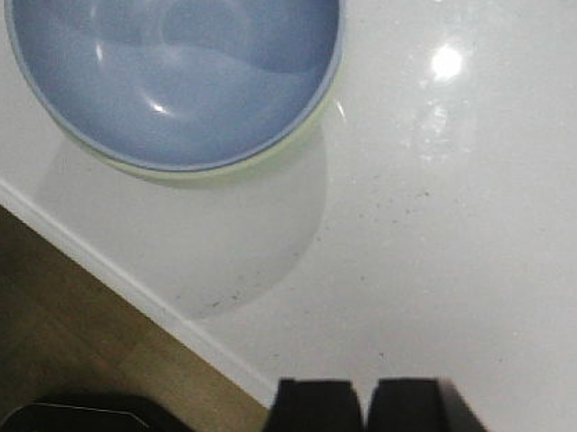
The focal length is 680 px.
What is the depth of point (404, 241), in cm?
32.6
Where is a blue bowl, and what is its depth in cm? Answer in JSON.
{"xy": [173, 43], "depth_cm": 33.7}
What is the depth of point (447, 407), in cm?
10.5
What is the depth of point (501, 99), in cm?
35.0
